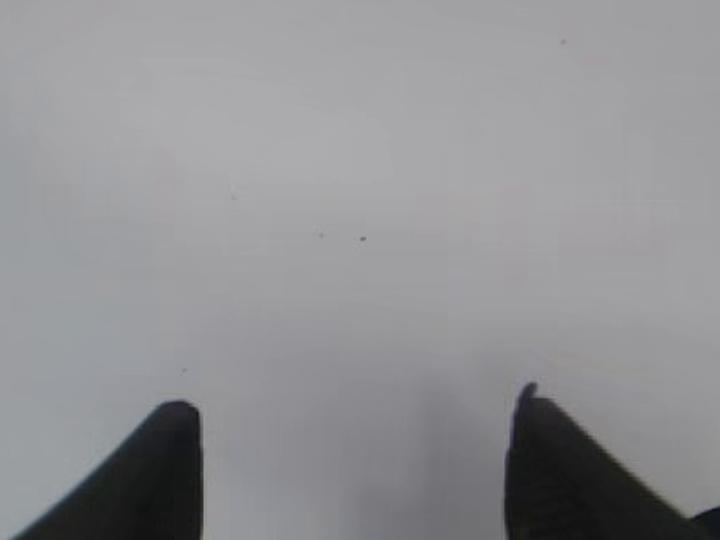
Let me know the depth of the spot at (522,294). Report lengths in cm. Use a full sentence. Measured from the camera, the spot at (522,294) is 30.6 cm away.
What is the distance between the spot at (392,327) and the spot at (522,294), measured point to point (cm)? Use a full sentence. The distance separating the spot at (392,327) and the spot at (522,294) is roughly 4.8 cm.
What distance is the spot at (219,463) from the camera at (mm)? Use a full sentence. Relative to the camera, the spot at (219,463) sits at a depth of 308 mm.
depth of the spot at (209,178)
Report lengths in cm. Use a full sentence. From the viewpoint of this photo, the spot at (209,178) is 30.2 cm away.
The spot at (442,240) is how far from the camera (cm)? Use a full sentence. From the lens, the spot at (442,240) is about 30.4 cm away.
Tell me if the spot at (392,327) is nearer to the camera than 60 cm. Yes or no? Yes
